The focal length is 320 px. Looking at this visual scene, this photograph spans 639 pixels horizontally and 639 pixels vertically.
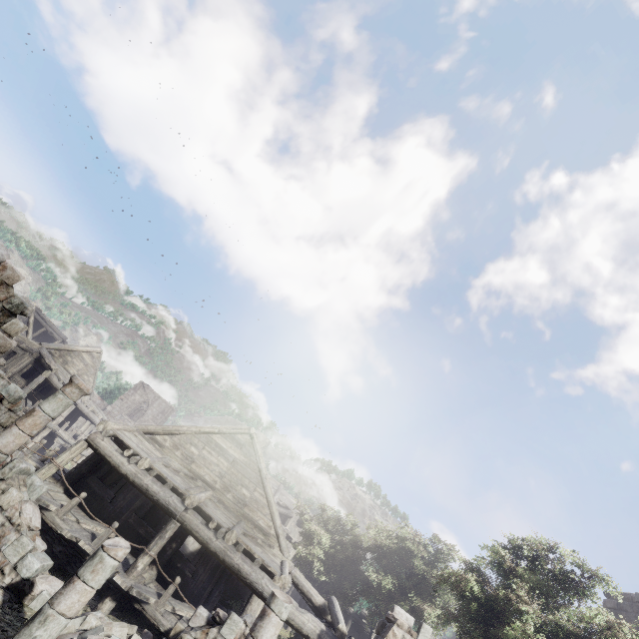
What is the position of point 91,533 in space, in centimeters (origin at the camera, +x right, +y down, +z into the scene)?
(-760, 713, 1064)

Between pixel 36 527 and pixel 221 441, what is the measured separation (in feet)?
23.0

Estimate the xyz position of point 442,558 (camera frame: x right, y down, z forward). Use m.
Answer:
(8.20, 15.89, 21.23)

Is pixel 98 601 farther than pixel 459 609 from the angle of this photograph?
No

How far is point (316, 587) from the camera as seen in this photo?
23.5 meters

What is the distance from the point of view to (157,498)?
11.1m

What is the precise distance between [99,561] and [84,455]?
29123 millimetres

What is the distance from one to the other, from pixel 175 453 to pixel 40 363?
17331 mm

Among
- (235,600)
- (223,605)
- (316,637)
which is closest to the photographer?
(316,637)

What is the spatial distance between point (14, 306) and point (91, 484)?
8.42 m

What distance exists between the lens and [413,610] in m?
18.8

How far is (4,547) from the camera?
26.2 feet

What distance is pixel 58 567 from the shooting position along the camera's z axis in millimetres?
10602

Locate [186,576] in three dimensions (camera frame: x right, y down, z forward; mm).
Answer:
(-4928, 9505, 11812)

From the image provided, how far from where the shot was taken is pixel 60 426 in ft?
91.6

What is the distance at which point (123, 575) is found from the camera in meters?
9.52

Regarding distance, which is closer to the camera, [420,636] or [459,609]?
[420,636]

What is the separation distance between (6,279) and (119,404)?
1567 inches

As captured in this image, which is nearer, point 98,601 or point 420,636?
point 420,636

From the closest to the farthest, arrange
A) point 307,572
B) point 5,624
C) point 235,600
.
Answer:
point 5,624
point 235,600
point 307,572

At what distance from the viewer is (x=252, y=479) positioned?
1423 centimetres

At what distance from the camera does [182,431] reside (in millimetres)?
14773

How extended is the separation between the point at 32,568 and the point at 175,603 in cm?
457
